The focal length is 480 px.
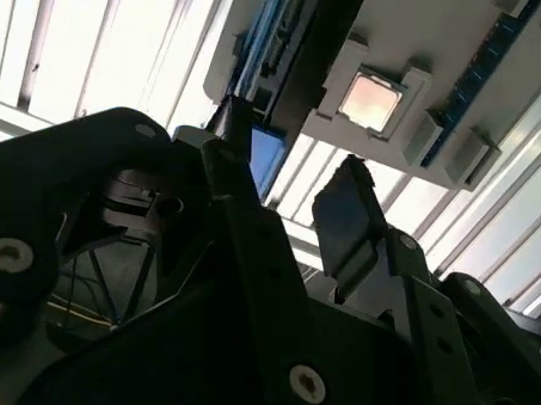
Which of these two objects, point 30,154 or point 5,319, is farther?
point 30,154

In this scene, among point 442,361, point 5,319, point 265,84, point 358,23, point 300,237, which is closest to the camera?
point 5,319

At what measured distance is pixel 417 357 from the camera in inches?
3.22

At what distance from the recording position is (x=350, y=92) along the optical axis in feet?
1.015

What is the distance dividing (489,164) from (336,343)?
280 mm

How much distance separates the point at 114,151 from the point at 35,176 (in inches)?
0.74

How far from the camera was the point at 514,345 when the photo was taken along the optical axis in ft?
0.336

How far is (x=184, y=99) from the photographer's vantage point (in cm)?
33.1

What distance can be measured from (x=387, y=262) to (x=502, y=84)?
0.843 ft

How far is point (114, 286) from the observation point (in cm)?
153.8

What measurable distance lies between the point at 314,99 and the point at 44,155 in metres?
0.103

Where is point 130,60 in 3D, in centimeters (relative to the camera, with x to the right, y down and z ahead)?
(-9.5, -9.7, 31.5)

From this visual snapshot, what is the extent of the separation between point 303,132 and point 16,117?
0.210 m

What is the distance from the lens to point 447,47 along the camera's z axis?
11.78 inches

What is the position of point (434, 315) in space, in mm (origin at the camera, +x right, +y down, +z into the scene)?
(31, 22, 93)

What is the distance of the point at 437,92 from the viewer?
31.7 cm

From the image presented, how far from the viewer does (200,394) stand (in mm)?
66

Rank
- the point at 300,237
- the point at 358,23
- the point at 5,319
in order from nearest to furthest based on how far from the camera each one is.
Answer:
1. the point at 5,319
2. the point at 358,23
3. the point at 300,237

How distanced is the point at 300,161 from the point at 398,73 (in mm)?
96

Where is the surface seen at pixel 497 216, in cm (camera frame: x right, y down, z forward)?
(18.3, 1.1, 38.5)

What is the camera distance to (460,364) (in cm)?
8.4

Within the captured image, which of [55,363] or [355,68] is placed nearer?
[55,363]

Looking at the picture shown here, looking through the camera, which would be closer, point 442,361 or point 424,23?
point 442,361
